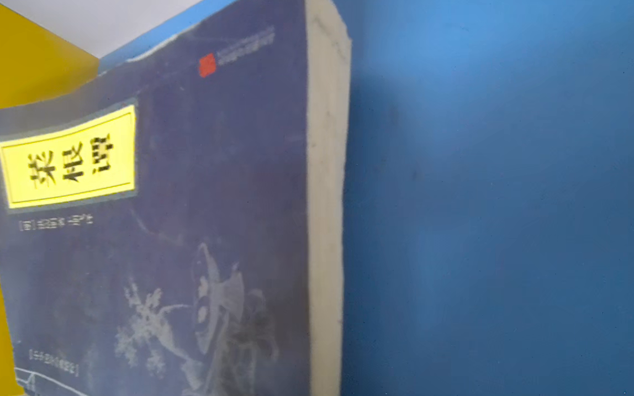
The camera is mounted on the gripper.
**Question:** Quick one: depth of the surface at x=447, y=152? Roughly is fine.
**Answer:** That's 4 in.

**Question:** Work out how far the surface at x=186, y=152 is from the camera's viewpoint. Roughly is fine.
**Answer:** 4 in or so.

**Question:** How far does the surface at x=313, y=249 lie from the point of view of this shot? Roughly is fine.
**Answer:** I'd estimate 4 in.

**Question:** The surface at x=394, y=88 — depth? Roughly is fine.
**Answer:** Estimated at 5 in.

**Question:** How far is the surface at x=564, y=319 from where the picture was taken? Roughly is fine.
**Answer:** About 4 in.

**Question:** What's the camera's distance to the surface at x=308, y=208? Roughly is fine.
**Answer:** 4 in.

